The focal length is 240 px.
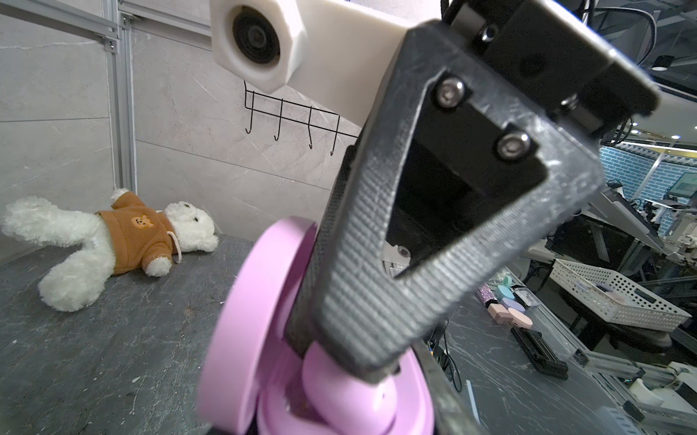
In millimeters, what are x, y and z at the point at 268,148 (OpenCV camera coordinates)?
(-220, -147, 671)

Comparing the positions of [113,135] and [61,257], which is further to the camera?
[113,135]

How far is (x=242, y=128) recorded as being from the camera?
2.148 feet

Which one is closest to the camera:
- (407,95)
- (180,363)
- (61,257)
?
(407,95)

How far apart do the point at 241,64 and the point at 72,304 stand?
49.6cm

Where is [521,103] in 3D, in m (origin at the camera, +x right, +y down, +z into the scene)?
(0.047, -0.026, 0.066)

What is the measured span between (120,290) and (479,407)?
2.225 ft

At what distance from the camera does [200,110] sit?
0.641 m

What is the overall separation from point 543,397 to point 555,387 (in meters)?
0.057

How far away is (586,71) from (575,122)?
0.013 metres

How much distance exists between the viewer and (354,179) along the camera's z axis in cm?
5.5

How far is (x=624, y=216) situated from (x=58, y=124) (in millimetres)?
1201

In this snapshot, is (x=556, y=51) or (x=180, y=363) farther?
(x=180, y=363)

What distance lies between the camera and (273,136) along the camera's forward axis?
65.9 cm

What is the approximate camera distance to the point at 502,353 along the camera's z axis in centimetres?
55.5

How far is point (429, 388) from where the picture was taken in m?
0.060

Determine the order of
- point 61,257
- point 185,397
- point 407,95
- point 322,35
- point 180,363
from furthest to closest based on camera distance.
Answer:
point 61,257
point 180,363
point 185,397
point 322,35
point 407,95

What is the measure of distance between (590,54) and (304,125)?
0.629 meters

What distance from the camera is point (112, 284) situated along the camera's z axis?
45.7cm

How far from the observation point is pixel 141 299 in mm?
447

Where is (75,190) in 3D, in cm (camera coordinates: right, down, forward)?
(-64.0, -3.2, 57.1)

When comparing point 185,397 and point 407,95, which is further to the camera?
point 185,397

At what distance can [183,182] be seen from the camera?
70.8 centimetres
